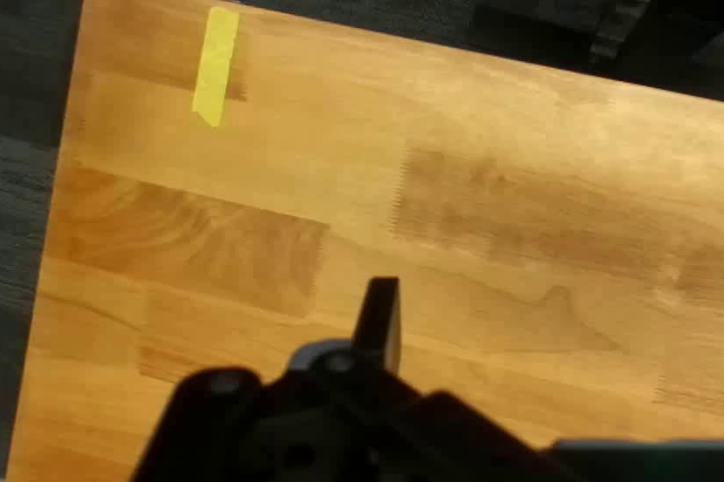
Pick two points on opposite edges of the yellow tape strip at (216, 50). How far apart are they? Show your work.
Real span ≈ 8.6 cm
Endpoints: (205, 120), (224, 8)
Span in the image = √((224 − 205)² + (120 − 8)²) = 114 px
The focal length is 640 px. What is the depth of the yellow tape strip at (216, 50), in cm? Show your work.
Depth = focal length × real span ÷ span in the image = 640 × 8.6 ÷ 114 = 48.3 cm
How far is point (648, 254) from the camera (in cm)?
46.0
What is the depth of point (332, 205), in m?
0.484
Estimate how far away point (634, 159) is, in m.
0.456
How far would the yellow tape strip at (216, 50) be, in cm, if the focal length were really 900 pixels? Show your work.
Depth = focal length × real span ÷ span in the image = 900 × 8.6 ÷ 114 = 67.9 cm
